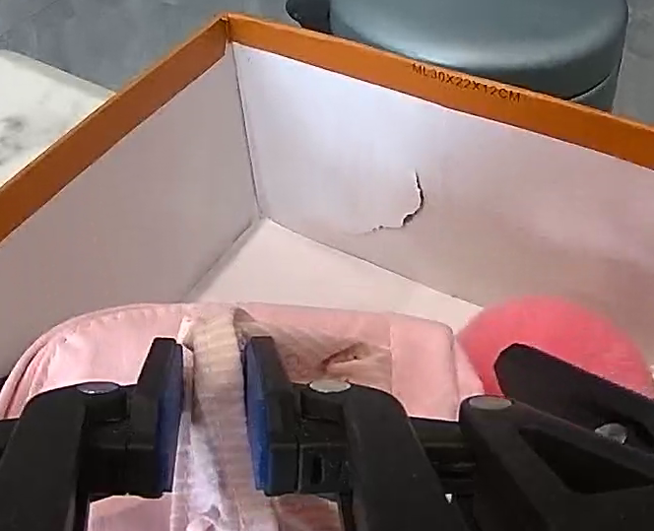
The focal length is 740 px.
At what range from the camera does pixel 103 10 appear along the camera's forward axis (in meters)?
1.39

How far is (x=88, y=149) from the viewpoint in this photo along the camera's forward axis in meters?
0.24

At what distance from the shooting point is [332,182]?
1.034 ft

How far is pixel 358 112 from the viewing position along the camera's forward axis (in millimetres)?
278

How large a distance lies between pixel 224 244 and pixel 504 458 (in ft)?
0.87

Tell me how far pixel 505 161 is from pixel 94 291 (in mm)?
159

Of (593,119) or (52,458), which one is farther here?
(593,119)

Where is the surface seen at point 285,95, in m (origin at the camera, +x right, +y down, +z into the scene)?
(-0.016, -0.069, 0.293)

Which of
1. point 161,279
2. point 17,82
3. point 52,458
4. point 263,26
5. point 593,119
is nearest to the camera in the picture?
point 52,458

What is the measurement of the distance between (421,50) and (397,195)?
233 millimetres

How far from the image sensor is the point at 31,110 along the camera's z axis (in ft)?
1.45

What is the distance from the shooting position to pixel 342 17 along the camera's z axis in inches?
21.11

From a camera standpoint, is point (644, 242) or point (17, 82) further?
point (17, 82)

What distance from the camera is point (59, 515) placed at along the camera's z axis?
2.72 inches

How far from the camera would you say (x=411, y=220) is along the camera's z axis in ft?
1.00

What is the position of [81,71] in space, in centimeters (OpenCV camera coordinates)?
(-43.9, -34.6, 123.7)

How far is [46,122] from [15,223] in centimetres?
24.0
